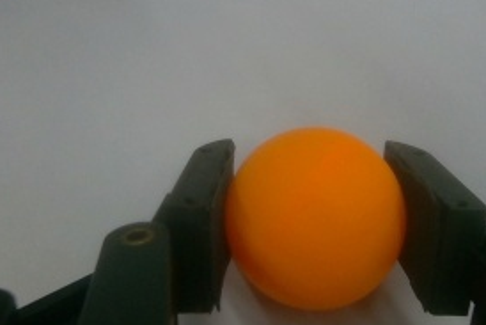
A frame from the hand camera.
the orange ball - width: 0.03 m
